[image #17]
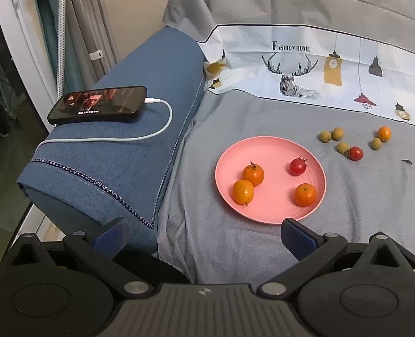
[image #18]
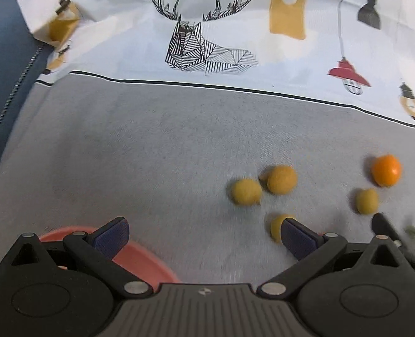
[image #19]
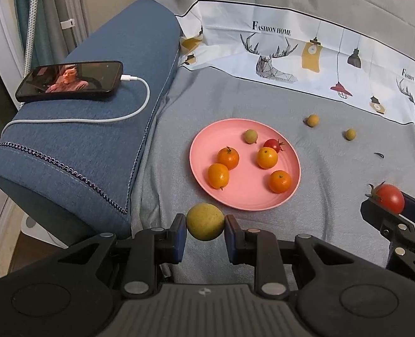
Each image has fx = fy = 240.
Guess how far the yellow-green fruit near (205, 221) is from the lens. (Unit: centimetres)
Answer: 13.1
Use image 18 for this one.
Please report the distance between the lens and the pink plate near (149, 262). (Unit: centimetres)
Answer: 16.9
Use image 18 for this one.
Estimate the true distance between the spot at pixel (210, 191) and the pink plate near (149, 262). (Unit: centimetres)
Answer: 8.9
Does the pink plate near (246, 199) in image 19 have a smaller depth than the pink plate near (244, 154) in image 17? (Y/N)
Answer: Y.
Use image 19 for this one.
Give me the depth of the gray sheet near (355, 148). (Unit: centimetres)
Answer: 47.4
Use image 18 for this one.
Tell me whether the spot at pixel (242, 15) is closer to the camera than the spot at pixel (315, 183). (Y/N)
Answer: N.
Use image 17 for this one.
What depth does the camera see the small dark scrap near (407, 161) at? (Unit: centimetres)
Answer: 40.6
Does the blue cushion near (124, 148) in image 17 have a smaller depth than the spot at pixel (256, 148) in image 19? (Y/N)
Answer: Y.
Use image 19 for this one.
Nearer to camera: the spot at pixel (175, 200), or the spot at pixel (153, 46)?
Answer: spot at pixel (175, 200)
